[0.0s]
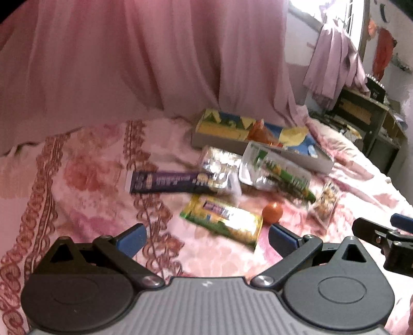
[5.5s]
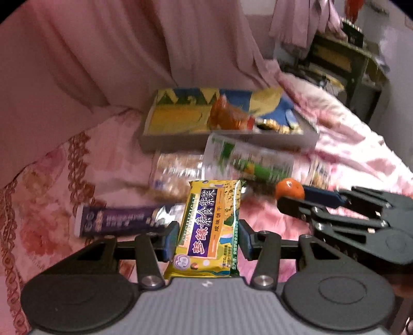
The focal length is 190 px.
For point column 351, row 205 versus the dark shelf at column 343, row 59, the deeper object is the dark shelf at column 343, row 59.
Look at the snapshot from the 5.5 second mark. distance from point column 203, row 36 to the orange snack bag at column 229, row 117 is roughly 34 cm
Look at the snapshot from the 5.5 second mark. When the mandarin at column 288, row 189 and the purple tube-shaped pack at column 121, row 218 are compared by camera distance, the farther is the purple tube-shaped pack.
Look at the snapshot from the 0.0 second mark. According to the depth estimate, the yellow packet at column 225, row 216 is 26 cm from the camera.
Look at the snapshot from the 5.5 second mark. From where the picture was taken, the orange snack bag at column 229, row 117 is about 35 cm away.
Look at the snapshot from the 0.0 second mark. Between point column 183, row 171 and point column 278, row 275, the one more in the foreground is point column 278, row 275.
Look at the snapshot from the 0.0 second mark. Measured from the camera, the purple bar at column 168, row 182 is 28 cm away.
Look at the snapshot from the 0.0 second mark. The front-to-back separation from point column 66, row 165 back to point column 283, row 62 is 29 cm.
